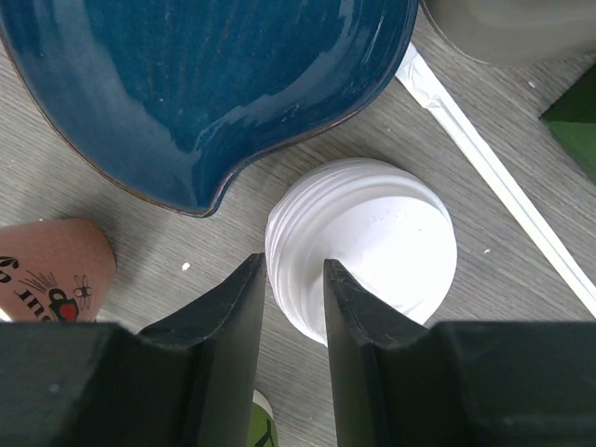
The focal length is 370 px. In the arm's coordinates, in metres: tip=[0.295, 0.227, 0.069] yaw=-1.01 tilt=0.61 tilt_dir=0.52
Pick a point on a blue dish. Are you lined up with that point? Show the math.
Blue dish: at (170, 93)
Where the gripper would land if lowered straight down: (292, 263)
Offset right in the image ≈ -0.053 m
Offset up in the image ≈ 0.069 m
Image right, in the arm's axes = (cos(yaw), sin(yaw)) = (cos(-1.01), sin(-1.01)) = (0.532, -0.847)
Image up, in the arm's axes = (-sin(yaw), cos(yaw)) = (0.847, 0.532)
Move = offset right * image right + offset up * image up = -0.053 * (0.532, -0.847) + 0.069 * (0.847, 0.532) = (0.030, 0.082) m
Goal = tip + move = (0.295, 0.227) + (0.030, 0.082) = (0.325, 0.309) m
Distance to move = sqrt(0.030^2 + 0.082^2) = 0.087 m
Lined up (within 0.02 m)? 0.087 >= 0.02, so no
